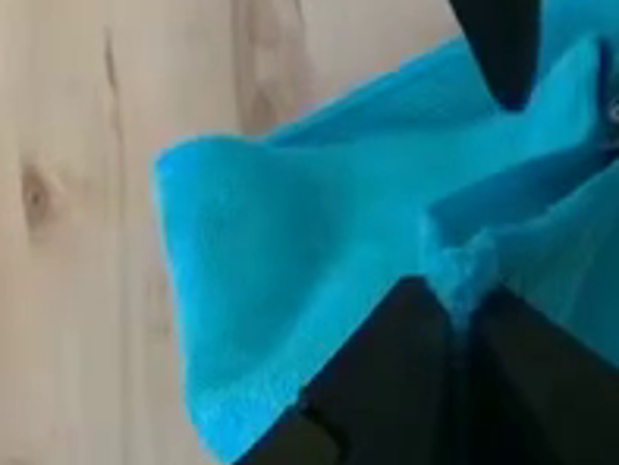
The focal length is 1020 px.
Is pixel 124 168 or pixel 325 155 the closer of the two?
pixel 325 155

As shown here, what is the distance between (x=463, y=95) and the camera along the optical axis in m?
0.235

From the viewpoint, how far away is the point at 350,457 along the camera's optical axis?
68 millimetres

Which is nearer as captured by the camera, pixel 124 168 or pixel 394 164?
pixel 394 164

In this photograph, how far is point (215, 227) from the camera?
22.7cm

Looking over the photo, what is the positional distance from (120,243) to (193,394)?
0.241 ft

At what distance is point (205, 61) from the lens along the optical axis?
271 millimetres

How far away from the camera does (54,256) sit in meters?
0.275

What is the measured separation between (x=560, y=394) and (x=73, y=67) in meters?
0.230

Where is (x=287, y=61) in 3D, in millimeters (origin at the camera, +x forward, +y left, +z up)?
(264, 6, 45)

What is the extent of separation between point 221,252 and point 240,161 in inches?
0.93

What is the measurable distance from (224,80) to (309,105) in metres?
0.025

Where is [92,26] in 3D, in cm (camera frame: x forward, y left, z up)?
(28.4, 6.0, 5.8)

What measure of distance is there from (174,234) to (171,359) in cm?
4.4

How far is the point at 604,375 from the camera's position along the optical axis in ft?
0.263

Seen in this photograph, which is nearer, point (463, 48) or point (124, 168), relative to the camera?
point (463, 48)

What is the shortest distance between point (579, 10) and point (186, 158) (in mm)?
98

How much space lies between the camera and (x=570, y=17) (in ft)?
0.769

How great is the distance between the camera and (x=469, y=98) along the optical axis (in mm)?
234

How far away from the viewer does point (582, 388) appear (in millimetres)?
78

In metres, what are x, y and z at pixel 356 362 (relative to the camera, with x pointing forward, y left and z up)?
(0.084, -0.004, -0.010)
